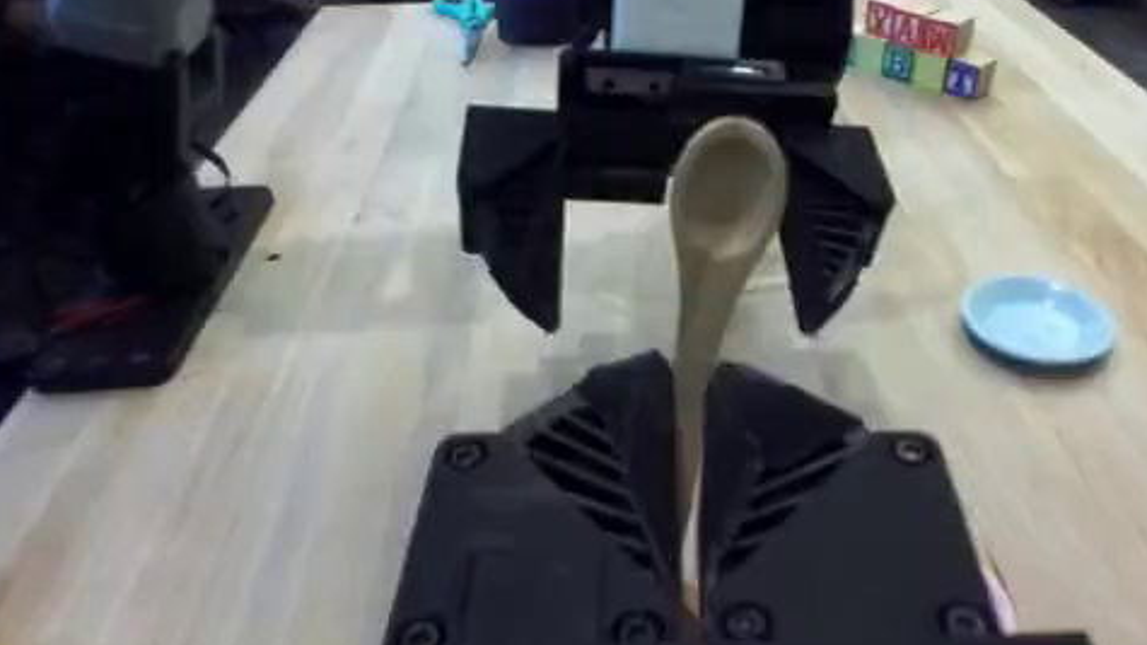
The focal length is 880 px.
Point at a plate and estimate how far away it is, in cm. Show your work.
Position in the image: (1037, 320)
Opposite edges: (962, 321), (1111, 321)
Size in pixels = 1111 - 962 = 149 px
True size: about 8.0 cm
Depth = focal length * true size / size in pixels = 880 * 8.0 / 149 = 47.2 cm
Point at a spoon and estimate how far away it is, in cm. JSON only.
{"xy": [730, 170], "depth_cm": 20.6}
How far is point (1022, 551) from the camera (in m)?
0.364
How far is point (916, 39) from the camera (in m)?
0.759
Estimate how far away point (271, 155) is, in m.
0.671
